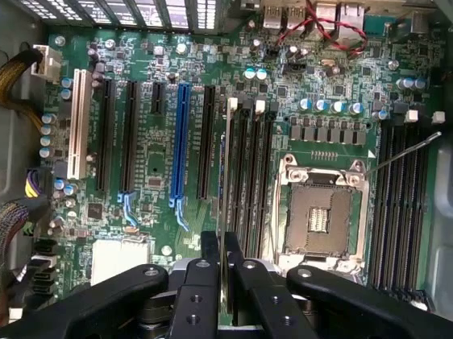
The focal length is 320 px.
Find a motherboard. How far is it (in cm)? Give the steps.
Pixel: (156, 117)
Opposite edges: (235, 30), (243, 250)
Size in pixels = √((243 - 235)² + (250 - 30)²) = 220 px
Physical size ≈ 17.9 cm
Distance from the camera = focal length × physical size / size in pixels = 320 × 17.9 / 220 = 26.0 cm
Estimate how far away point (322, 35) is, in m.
0.237
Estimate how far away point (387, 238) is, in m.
0.252
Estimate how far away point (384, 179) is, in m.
0.251
